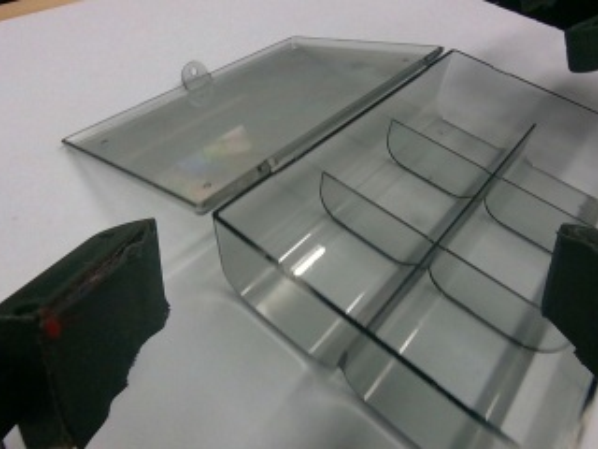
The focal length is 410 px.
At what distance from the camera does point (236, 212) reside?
152mm

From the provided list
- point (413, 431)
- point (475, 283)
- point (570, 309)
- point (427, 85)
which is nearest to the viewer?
point (570, 309)

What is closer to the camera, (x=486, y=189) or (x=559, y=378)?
(x=559, y=378)

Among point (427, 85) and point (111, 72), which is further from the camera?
point (111, 72)

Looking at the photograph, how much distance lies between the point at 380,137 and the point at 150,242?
16.3 cm

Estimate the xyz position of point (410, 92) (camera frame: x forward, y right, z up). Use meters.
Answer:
(0.215, 0.060, 0.071)

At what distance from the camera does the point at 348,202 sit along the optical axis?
0.611 ft

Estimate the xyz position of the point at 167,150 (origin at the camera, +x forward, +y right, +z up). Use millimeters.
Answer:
(227, -72, 41)

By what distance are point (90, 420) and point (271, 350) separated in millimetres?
95

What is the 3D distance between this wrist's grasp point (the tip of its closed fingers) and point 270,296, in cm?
4.5

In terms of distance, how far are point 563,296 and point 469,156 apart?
0.17 m

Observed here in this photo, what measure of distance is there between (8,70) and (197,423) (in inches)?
10.20

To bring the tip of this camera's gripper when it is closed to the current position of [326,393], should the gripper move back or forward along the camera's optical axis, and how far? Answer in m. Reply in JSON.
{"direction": "forward", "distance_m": 0.034}

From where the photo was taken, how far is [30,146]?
222 mm

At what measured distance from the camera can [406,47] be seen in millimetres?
319

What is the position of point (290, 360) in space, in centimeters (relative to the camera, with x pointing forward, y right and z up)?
(15.4, -0.3, -5.2)

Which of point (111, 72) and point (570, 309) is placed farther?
point (111, 72)

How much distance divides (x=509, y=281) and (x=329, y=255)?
84 mm

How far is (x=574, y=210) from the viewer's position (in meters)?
0.21

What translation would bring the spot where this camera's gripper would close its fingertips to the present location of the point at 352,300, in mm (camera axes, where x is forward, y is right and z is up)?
(59, 8, -25)

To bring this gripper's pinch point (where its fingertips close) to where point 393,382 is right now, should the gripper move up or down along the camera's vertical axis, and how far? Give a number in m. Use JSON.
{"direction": "down", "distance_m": 0.040}

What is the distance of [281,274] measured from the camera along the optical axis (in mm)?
127

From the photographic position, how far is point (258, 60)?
0.30m

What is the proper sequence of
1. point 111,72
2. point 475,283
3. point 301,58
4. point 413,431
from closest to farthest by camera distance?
point 413,431 → point 475,283 → point 111,72 → point 301,58

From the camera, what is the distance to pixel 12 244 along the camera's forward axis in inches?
7.13

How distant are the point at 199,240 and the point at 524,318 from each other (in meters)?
0.15

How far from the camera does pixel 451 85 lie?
0.24 meters
